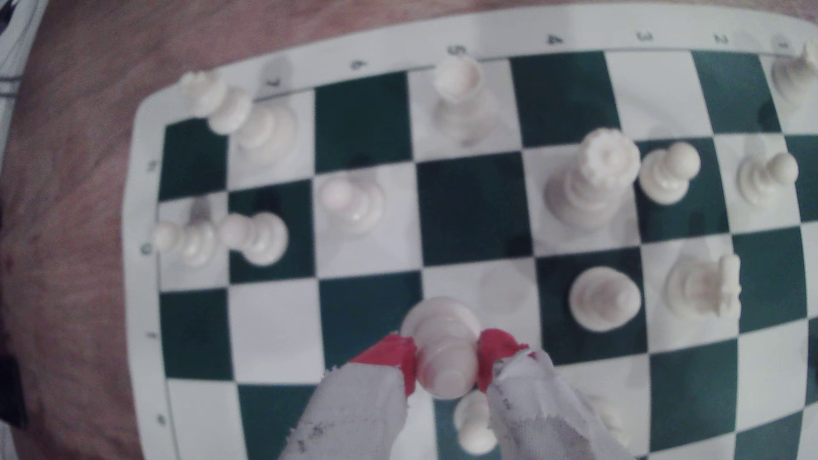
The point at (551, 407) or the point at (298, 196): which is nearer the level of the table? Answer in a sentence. The point at (298, 196) is lower.
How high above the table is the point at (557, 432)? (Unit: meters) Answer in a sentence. It's 0.091 metres up.
